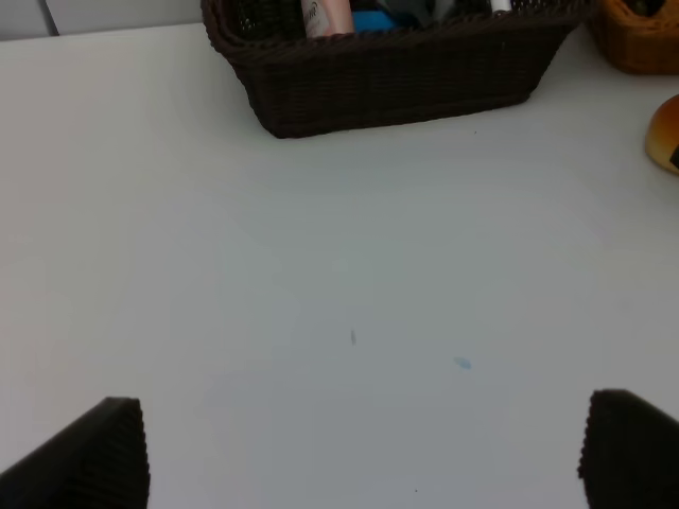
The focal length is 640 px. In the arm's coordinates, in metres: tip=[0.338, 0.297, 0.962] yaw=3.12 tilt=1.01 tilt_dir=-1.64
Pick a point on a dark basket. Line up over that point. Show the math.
Dark basket: pixel (393, 65)
Going straight down, the gripper lands: below the image
Gap right in the image ≈ 0.051 m
Gap up in the image ≈ 0.355 m
Image right, in the arm's axes = (cos(yaw), sin(yaw)) = (cos(3.12), sin(3.12)) = (-1.000, 0.022)
Image up, in the arm's axes = (-sin(yaw), cos(yaw)) = (-0.022, -1.000)
Move = gap right × image right + gap up × image up = 0.051 × (-1.000, 0.022) + 0.355 × (-0.022, -1.000) = (-0.059, -0.354) m
Goal = tip + move = (0.338, 0.297) + (-0.059, -0.354) = (0.279, -0.057) m
Distance to move = √((-0.059)² + (-0.354)²) = 0.359 m
Lined up before the move (within 0.02 m)? 0.359 ≥ 0.02, so no
